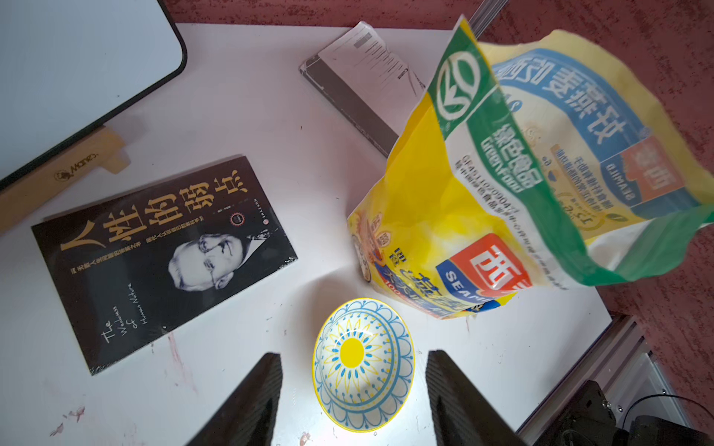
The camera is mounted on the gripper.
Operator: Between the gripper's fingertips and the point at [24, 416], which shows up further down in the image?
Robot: the point at [24, 416]
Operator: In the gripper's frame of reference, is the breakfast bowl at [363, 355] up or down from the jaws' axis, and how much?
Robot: down 19.6 centimetres
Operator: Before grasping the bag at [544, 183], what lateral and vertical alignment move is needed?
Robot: right 8.8 centimetres, up 5.0 centimetres
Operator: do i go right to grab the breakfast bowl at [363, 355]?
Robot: yes
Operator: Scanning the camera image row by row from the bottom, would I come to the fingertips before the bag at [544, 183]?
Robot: yes
